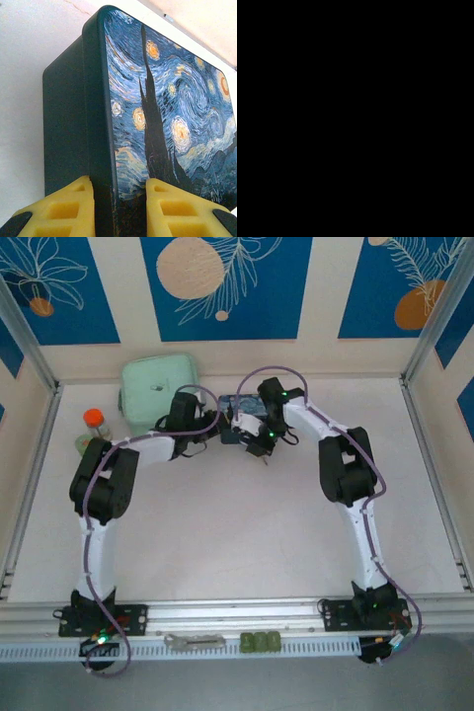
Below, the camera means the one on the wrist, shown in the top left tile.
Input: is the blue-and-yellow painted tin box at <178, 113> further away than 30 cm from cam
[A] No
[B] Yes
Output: A
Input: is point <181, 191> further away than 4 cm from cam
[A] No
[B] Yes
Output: B
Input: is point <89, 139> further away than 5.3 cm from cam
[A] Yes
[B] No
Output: A
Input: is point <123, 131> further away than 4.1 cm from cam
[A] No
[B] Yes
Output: B
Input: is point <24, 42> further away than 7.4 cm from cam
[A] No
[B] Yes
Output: B
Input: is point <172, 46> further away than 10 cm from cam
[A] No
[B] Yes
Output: B
